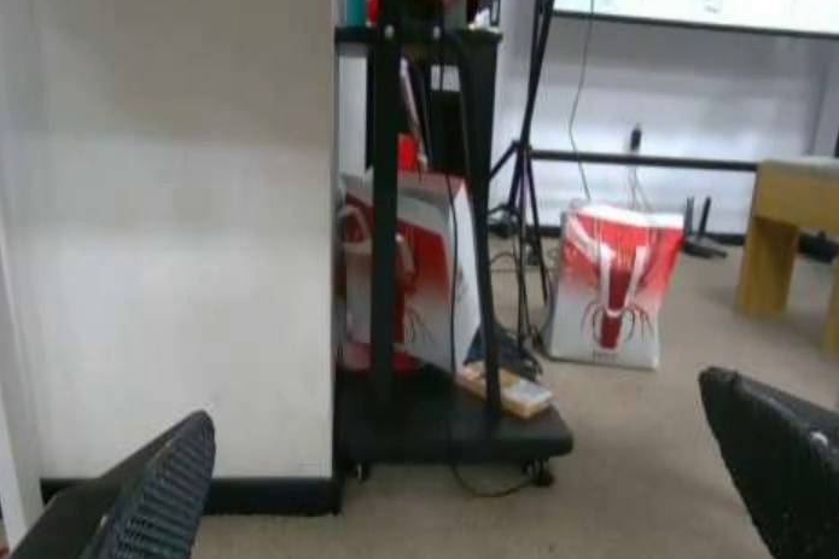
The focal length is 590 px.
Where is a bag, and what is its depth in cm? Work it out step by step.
Position in the image: (619, 254)
Opposite edges: (557, 278), (664, 292)
Size in the image = sqrt((664 - 557)**2 + (292 - 278)**2) = 108 px
Actual size ~ 26.6 cm
Distance = focal length * actual size / size in the image = 590 * 26.6 / 108 = 145.3 cm
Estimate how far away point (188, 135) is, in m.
0.779
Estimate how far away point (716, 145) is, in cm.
303.3
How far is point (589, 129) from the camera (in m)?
2.944
